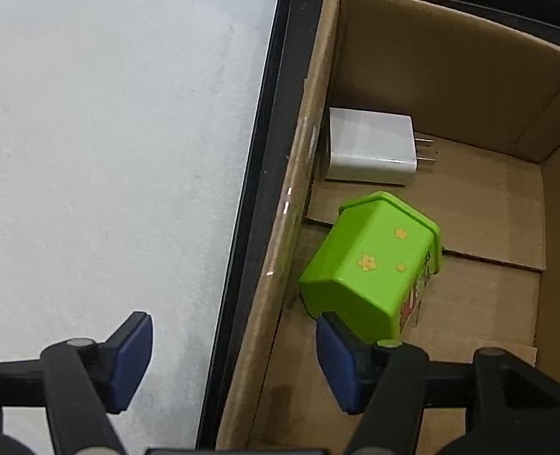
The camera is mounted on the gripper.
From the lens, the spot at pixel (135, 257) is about 24.5 centimeters away.
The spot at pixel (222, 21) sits 30.3 centimeters from the camera.
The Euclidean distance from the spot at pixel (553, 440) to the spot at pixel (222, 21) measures 31.0 centimeters.
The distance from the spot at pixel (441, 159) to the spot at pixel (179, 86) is 16.5 centimeters.
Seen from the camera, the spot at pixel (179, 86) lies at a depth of 28.3 centimeters.
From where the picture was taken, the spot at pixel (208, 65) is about 28.9 centimeters away.
